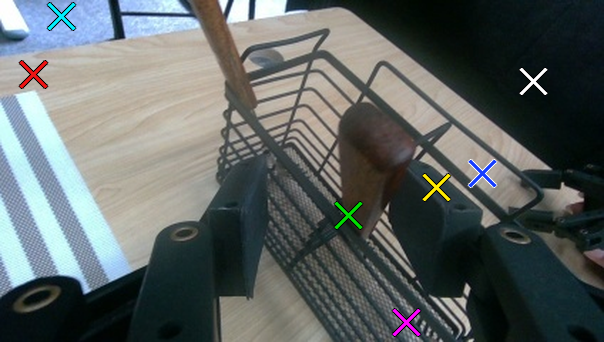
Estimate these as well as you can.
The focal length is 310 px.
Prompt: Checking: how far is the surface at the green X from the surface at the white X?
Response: ~49.0in

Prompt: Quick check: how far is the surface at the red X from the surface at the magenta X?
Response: ~15.8in

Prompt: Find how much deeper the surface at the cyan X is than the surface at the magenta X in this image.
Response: ~39.5in

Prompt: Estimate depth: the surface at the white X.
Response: ~41.3in

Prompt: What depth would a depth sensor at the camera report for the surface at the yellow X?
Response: ~3.4in

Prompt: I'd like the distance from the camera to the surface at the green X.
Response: ~5.0in

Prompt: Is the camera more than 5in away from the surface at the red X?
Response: Yes

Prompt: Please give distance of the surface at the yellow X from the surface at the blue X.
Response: ~14.1in

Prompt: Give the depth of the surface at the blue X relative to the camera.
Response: ~15.3in

